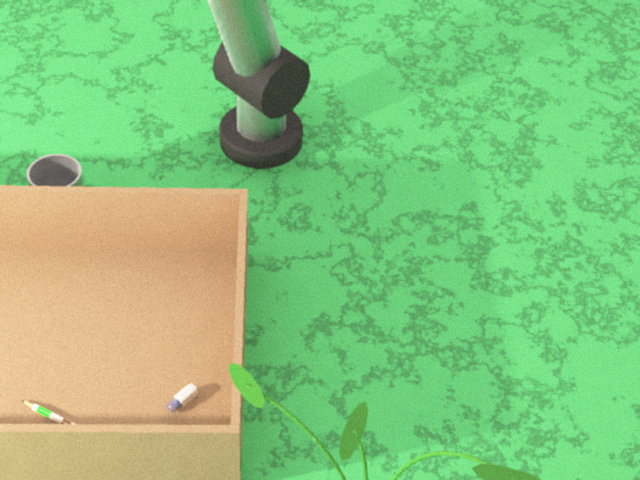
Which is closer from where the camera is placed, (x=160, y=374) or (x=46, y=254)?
(x=160, y=374)

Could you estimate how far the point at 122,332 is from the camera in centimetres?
153.1

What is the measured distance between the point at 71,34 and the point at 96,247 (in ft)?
1.737

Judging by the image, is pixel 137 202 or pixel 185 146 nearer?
pixel 137 202

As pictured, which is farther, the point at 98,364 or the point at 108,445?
the point at 98,364

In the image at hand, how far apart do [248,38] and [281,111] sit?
0.502 feet

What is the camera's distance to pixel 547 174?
178.6cm

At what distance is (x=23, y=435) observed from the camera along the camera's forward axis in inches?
50.55

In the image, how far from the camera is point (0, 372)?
147.7cm

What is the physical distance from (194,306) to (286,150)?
32.2cm

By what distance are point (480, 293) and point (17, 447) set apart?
2.210 ft

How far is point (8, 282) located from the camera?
158.4cm

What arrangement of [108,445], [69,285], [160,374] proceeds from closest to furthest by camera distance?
[108,445] < [160,374] < [69,285]

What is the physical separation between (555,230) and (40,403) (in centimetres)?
78.9

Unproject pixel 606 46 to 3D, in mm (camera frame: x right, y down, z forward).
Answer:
(514, -347, 2026)

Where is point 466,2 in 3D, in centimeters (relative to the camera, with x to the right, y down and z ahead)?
(27.3, -44.2, 210.2)

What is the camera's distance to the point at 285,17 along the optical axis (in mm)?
2047

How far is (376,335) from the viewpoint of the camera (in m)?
1.549

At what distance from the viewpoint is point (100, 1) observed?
205.8cm

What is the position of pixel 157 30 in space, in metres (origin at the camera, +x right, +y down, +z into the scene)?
(-0.288, -0.372, 2.005)

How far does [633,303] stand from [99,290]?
0.755 meters

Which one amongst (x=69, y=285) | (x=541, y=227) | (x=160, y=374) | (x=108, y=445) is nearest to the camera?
(x=108, y=445)

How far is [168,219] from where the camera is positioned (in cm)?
158.9
